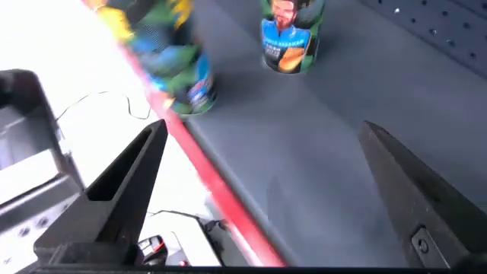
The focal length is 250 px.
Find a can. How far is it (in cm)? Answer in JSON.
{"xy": [293, 16], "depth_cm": 22.4}
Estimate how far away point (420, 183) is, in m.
0.084
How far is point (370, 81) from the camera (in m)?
0.287
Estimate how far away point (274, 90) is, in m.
0.295
